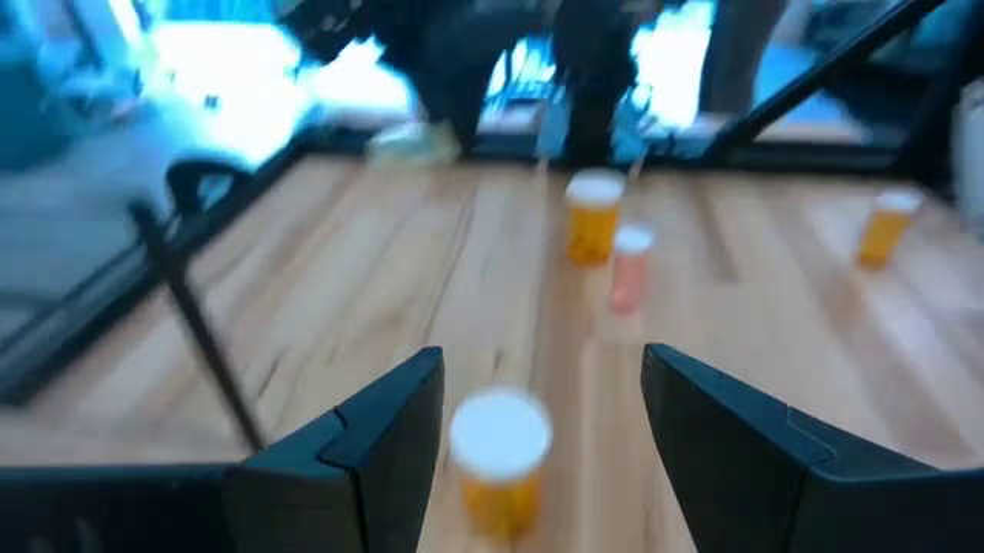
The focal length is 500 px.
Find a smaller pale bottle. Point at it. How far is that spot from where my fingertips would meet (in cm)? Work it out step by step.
Where the fingertips would meet: at (543, 368), depth ≈ 11.0 cm
Smaller pale bottle: at (634, 238), depth ≈ 35.7 cm
Ahead = object depth - fingertip depth = 35.7 - 11.0 = 24.7 cm
Right of the fingertips ≈ 8.8 cm
Down from the fingertips ≈ -4.9 cm
Distance = √(ahead² + right² + down²) = √(24.7² + 8.8² + (-4.9)²) = 26.7 cm
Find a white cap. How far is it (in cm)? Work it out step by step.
Location: (500, 423)
Opposite edges: (500, 387), (500, 481)
Apparent size = 481 - 387 = 94 px
Actual size ≈ 4.4 cm
Distance from the camera = focal length · actual size / apparent size = 500 · 4.4 / 94 = 23.4 cm
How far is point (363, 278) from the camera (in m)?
0.429
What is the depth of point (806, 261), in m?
0.434
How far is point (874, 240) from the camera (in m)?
0.414
